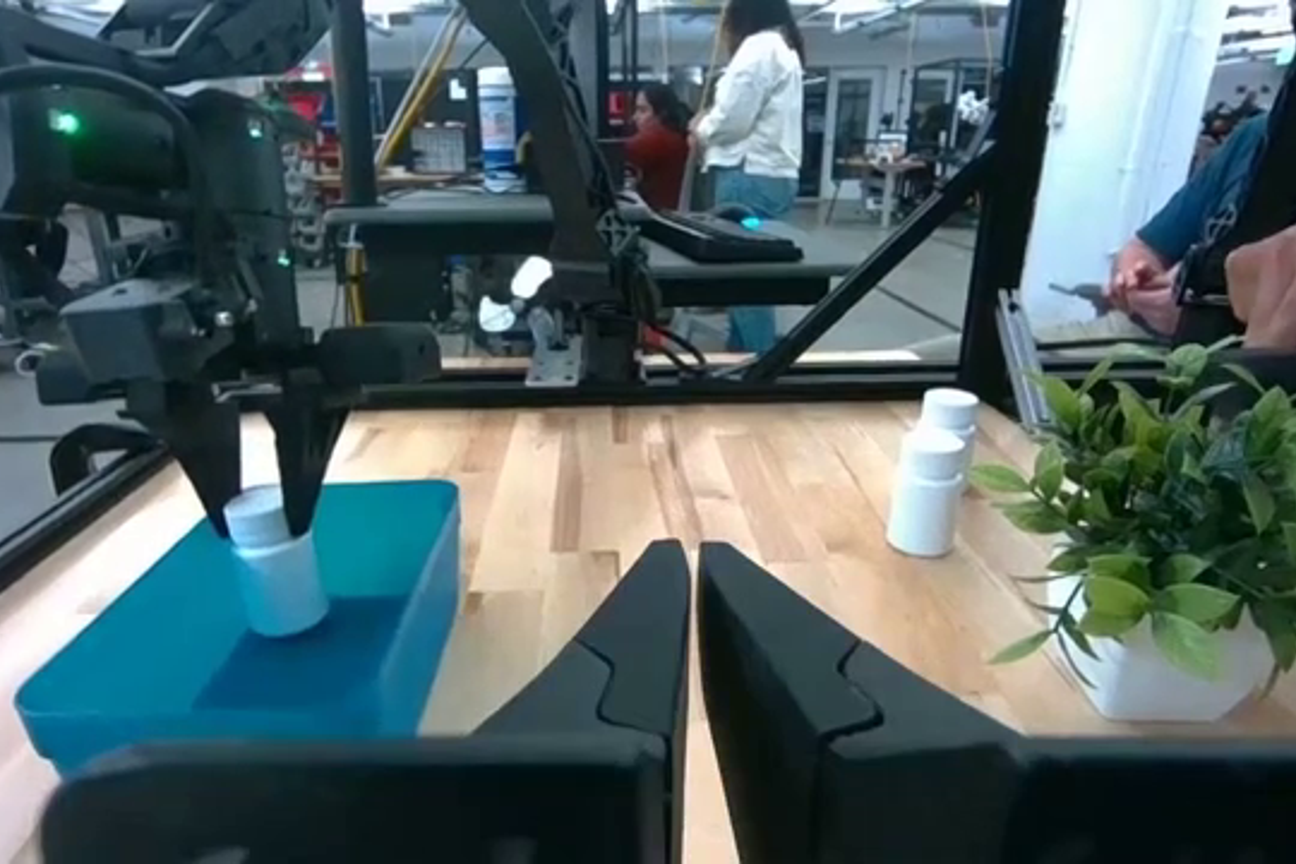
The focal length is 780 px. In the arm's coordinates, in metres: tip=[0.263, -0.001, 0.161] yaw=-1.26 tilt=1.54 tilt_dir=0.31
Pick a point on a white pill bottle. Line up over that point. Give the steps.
White pill bottle: pixel (282, 572)
Where the gripper would land: below the picture
Error right in the picture ≈ -0.182 m
Error up in the picture ≈ 0.242 m
Picture right, in the arm's axes = (cos(yaw), sin(yaw)) = (cos(-1.26), sin(-1.26)) = (0.306, -0.952)
Picture up, in the arm's axes = (-sin(yaw), cos(yaw)) = (0.952, 0.306)
Move = error right · picture right + error up · picture up = -0.182 · (0.306, -0.952) + 0.242 · (0.952, 0.306) = (0.175, 0.247) m
Goal = tip + move = (0.263, -0.001) + (0.175, 0.247) = (0.438, 0.246) m
Distance to move = √(0.175² + 0.247²) = 0.303 m
Lined up to begin with (within 0.02 m)? 0.303 ≥ 0.02, so no
